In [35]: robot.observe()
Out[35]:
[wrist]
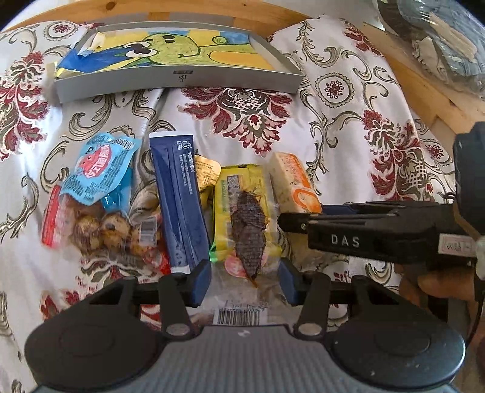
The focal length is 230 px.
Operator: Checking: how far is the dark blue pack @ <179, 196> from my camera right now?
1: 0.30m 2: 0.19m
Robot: 2
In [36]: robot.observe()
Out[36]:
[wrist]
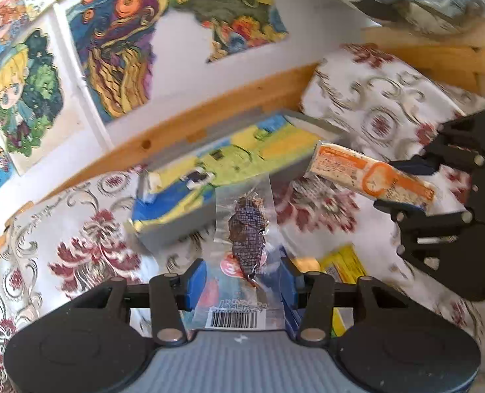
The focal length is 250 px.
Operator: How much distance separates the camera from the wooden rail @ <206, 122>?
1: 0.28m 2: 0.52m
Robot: 2
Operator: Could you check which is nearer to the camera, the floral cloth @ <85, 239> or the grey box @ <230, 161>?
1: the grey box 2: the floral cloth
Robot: 2
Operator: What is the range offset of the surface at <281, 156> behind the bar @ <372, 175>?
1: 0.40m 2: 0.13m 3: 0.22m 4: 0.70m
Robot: 3
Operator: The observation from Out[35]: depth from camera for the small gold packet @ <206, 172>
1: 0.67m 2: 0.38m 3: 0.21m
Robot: 3
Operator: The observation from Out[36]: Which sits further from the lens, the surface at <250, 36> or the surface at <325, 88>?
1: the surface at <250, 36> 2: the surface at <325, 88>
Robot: 1
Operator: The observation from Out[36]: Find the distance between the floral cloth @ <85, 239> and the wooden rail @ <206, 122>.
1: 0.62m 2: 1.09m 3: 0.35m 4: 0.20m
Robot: 3
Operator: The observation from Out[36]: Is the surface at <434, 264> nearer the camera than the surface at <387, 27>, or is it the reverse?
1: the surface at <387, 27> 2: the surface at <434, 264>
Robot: 2
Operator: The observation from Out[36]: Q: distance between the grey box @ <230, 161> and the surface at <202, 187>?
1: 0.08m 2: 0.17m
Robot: 1
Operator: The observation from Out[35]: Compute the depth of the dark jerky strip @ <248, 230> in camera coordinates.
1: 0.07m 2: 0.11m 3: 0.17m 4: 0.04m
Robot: 3
